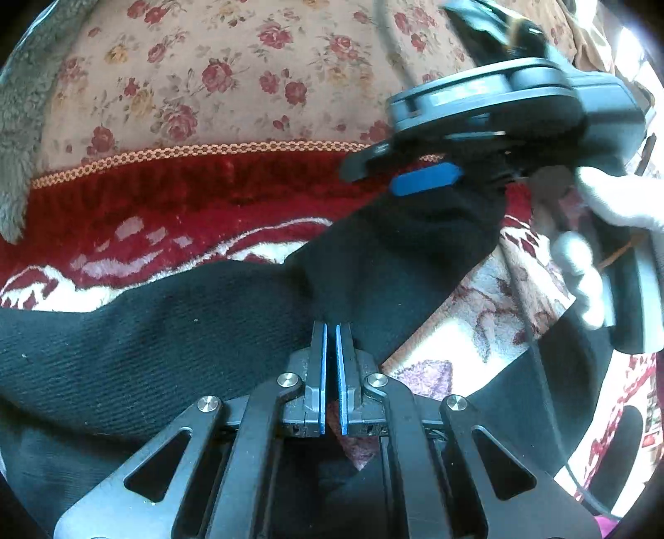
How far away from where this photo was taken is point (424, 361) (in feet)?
0.449

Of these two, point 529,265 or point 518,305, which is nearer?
point 518,305

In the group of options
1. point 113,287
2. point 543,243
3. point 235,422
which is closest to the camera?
point 235,422

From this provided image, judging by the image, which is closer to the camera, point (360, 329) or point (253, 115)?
point (360, 329)

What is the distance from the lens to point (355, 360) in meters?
0.095

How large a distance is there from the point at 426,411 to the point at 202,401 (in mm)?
73

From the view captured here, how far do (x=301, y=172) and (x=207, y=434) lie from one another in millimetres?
204

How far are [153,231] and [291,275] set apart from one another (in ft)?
0.395

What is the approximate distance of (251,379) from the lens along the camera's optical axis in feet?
0.322

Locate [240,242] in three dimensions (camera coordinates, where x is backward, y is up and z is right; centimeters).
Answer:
(-16.7, 2.0, -6.0)

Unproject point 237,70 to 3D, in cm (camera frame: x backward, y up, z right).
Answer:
(-14.8, 16.3, -7.4)

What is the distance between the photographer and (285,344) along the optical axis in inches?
4.32

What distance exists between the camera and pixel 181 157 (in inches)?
6.62

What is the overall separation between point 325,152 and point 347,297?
0.147m

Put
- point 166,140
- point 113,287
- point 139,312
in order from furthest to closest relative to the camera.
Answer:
point 166,140 > point 113,287 > point 139,312

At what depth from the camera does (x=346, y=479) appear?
0.090 meters

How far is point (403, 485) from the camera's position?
0.133 ft

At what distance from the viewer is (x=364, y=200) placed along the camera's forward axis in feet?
0.733

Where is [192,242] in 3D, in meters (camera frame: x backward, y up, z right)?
(-0.161, 0.021, -0.095)

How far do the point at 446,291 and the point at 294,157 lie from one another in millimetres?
164

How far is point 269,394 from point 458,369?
12.1cm

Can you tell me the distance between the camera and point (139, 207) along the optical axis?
0.164 meters

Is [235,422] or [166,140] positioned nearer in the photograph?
[235,422]
